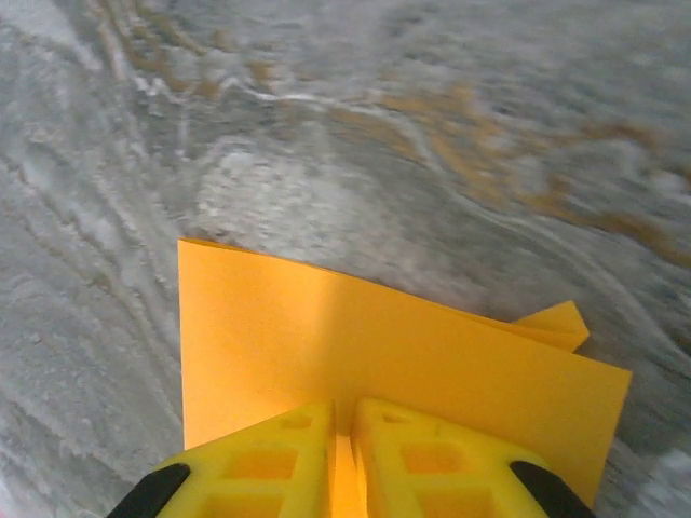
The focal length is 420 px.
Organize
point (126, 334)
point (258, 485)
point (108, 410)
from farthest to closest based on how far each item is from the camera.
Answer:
point (108, 410), point (126, 334), point (258, 485)

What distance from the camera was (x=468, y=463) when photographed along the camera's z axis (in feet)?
0.224

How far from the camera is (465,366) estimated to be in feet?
0.247

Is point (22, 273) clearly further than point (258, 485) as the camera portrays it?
Yes

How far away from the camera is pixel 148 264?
0.393 feet

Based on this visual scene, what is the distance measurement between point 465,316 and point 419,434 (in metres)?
0.022

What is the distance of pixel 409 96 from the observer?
2.75 inches

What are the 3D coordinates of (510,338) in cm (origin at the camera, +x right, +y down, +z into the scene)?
(2.7, 1.3, 7.0)

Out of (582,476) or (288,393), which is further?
(288,393)

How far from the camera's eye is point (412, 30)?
0.067m

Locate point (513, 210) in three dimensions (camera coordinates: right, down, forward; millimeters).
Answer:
(26, -8, 66)

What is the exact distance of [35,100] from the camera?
5.06 inches

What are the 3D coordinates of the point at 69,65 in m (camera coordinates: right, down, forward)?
(-0.077, -0.054, 0.115)

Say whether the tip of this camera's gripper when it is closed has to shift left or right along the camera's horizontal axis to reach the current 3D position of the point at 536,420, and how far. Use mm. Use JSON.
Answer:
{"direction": "right", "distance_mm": 31}

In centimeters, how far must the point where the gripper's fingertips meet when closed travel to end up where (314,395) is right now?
1.0

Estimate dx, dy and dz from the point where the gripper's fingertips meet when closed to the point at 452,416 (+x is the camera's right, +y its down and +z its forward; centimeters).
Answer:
(1.9, -0.6, -1.5)

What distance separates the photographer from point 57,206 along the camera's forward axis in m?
0.138

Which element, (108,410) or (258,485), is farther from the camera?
(108,410)

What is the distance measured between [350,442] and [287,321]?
0.031 meters

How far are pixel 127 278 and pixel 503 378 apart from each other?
10.9 centimetres

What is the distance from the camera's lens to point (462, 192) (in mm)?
70

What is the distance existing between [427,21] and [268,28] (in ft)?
0.105

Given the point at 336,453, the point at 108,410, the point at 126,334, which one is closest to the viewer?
the point at 336,453

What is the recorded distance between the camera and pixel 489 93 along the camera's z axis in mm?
64

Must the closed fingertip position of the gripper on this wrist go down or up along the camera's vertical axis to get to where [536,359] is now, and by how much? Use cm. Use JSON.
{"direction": "up", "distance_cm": 1.9}

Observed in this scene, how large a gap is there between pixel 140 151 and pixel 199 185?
22 mm

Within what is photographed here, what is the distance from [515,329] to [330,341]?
3.7 centimetres
